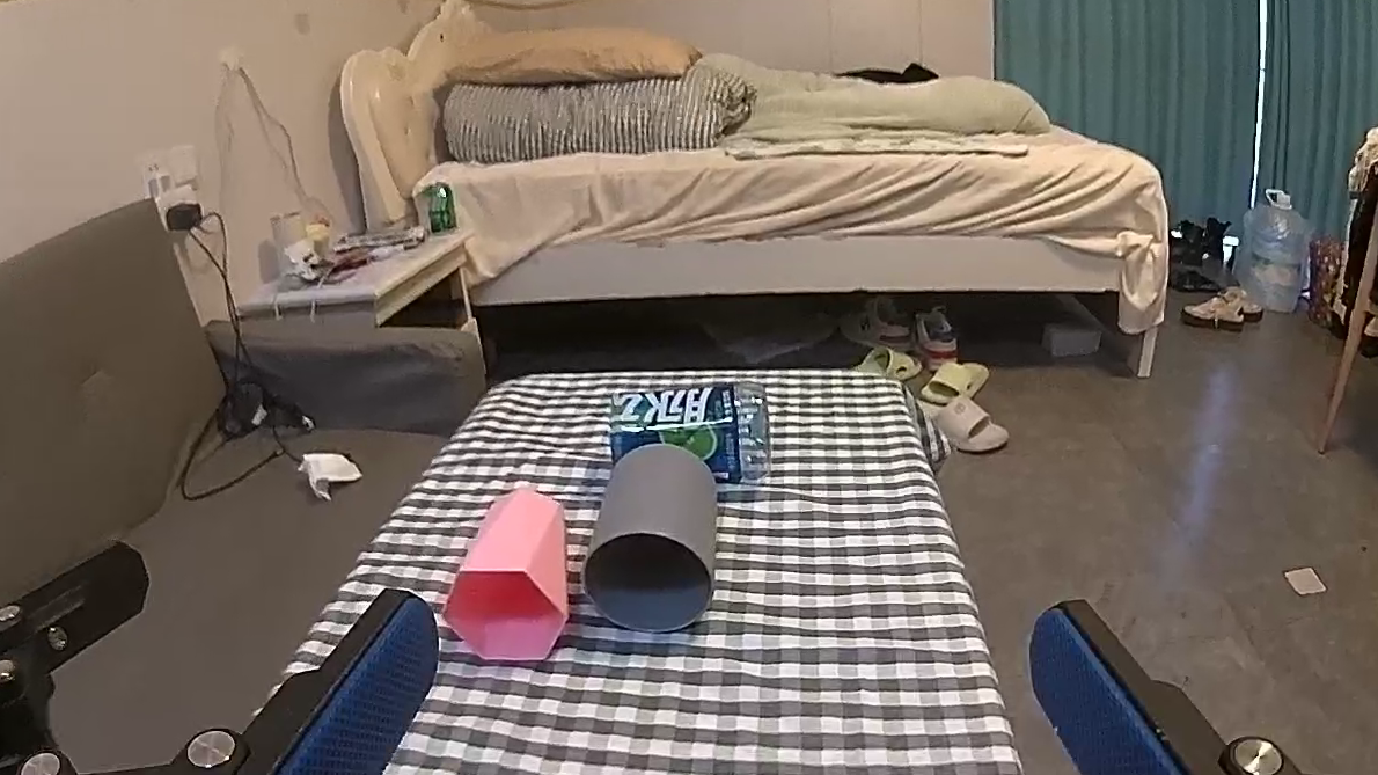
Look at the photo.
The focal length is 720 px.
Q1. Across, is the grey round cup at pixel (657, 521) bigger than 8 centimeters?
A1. no

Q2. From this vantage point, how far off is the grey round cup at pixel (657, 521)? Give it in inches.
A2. 14.6 inches

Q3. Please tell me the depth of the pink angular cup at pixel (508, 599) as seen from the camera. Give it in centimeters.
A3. 34.5 centimeters

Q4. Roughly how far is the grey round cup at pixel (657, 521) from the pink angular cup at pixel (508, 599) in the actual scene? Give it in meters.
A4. 0.089 meters

